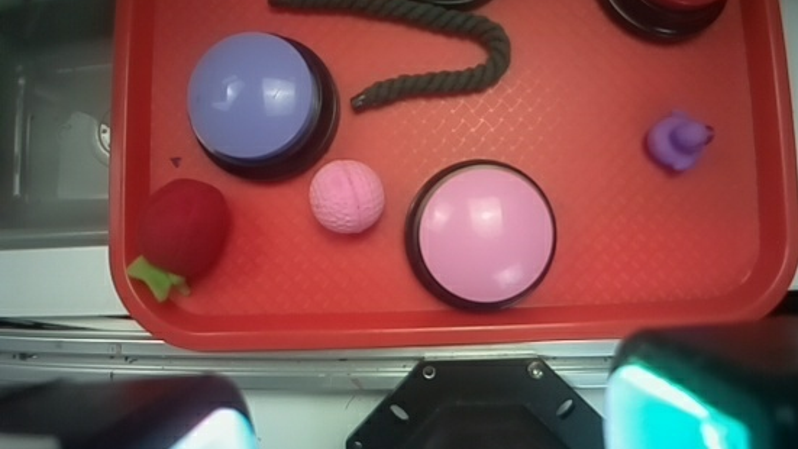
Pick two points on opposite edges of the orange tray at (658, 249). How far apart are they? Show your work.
Actual size ~ 41.1 cm
Edge pixels: (113, 115), (791, 115)
Size in pixels = 791 - 113 = 678 px
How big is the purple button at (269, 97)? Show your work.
Actual size ~ 7.4 cm
Edge pixels: (189, 97), (319, 97)
Size in pixels = 319 - 189 = 130 px
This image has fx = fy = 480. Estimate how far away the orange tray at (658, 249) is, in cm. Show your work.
Depth = focal length * actual size / size in pixels = 480 * 41.1 / 678 = 29.1 cm
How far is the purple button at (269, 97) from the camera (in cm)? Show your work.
Depth = focal length * actual size / size in pixels = 480 * 7.4 / 130 = 27.3 cm
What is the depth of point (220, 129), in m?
0.260
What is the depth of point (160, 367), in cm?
28.6
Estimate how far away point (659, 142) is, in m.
0.280
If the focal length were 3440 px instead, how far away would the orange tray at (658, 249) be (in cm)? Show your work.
Depth = focal length * actual size / size in pixels = 3440 * 41.1 / 678 = 208.5 cm
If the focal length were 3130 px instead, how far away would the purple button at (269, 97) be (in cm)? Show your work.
Depth = focal length * actual size / size in pixels = 3130 * 7.4 / 130 = 178.2 cm
